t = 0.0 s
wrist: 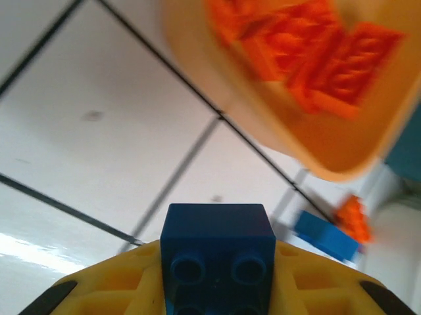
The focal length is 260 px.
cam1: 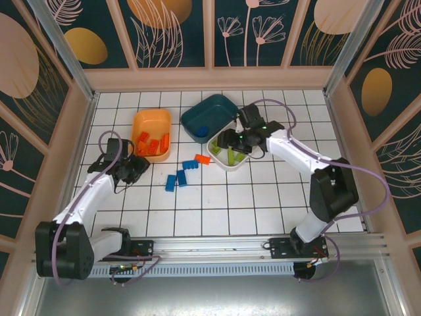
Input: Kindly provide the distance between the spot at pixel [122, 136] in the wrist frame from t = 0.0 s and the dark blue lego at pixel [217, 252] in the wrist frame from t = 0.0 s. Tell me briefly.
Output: Close to 10cm.
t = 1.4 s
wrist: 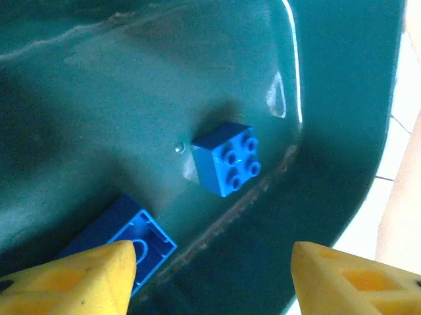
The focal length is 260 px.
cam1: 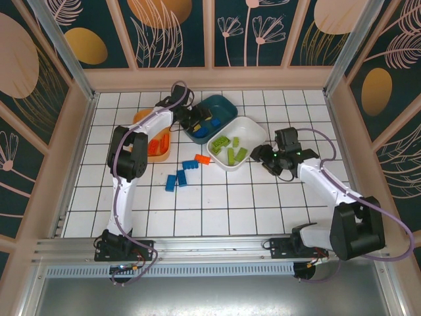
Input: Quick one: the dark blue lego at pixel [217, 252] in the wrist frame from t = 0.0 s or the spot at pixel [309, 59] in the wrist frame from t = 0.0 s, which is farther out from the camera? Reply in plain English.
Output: The spot at pixel [309, 59] in the wrist frame from t = 0.0 s, I'd say.
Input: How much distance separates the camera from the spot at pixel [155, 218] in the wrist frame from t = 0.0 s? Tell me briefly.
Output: Approximately 17cm.
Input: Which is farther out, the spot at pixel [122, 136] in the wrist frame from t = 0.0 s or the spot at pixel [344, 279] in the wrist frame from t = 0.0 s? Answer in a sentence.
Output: I think the spot at pixel [122, 136] in the wrist frame from t = 0.0 s.
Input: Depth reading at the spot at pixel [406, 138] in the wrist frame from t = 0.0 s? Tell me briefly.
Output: 25cm or so.
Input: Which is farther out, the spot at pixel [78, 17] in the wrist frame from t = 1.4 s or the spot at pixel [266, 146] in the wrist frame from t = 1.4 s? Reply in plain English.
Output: The spot at pixel [266, 146] in the wrist frame from t = 1.4 s, I'd say.
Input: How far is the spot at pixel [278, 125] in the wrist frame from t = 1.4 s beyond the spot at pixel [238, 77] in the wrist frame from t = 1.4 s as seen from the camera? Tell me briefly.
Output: Looks like 4cm.
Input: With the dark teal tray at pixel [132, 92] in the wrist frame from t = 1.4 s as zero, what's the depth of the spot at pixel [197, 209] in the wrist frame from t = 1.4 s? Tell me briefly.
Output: Estimated 5cm.
